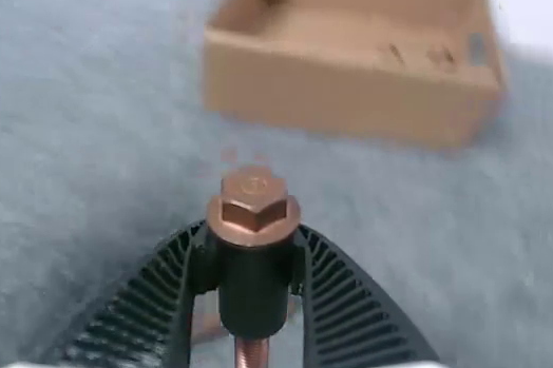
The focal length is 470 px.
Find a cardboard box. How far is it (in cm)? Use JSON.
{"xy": [332, 41], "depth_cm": 42.7}
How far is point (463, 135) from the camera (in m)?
0.307
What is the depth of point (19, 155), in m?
0.307
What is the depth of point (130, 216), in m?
0.278
